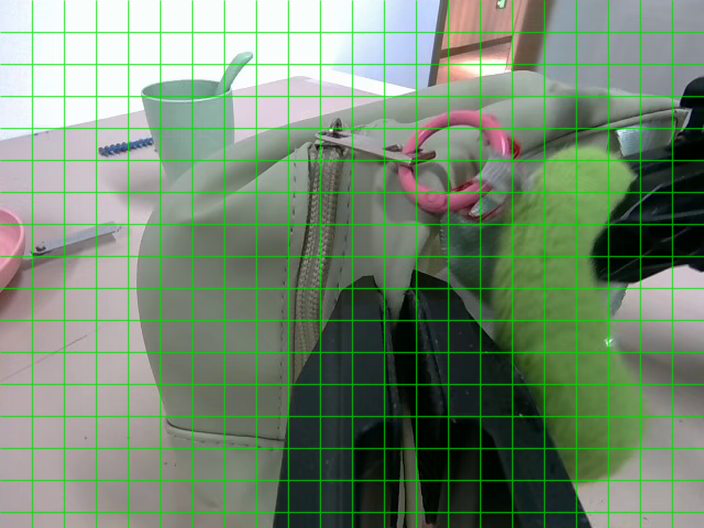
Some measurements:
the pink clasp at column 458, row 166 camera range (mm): 97
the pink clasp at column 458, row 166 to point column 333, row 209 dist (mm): 30
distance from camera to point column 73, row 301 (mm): 288
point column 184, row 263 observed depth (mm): 118
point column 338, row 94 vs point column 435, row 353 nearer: point column 435, row 353
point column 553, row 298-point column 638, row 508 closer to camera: point column 553, row 298
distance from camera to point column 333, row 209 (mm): 103
